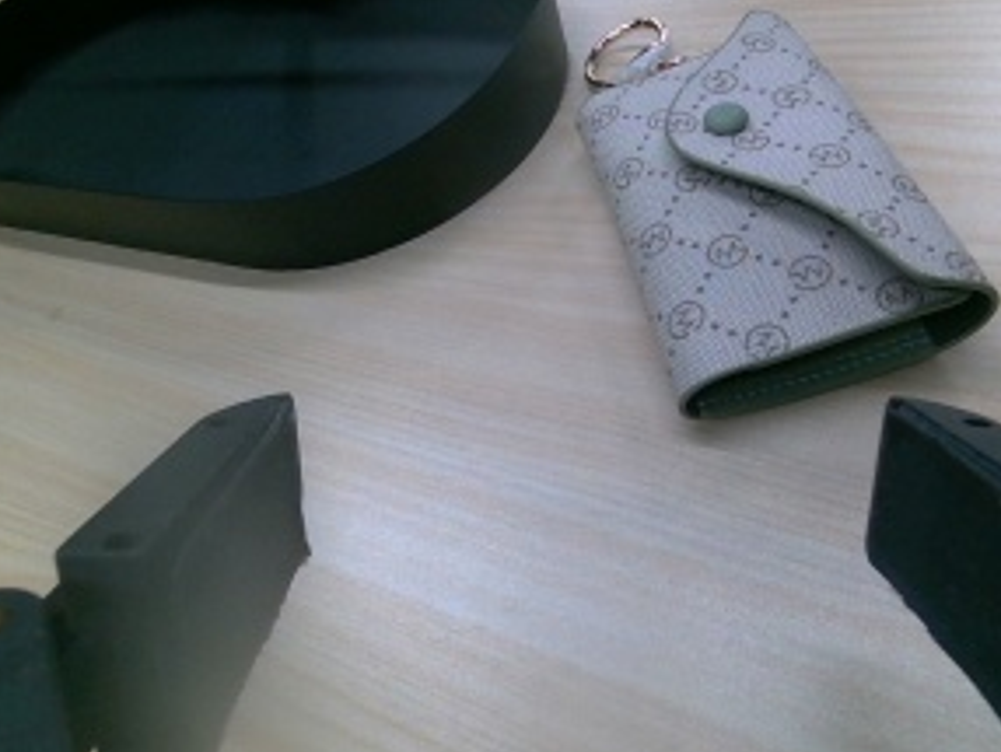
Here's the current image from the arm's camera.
- Does the grey patterned key pouch measure wider than 80 millimeters across? (yes/no)
- no
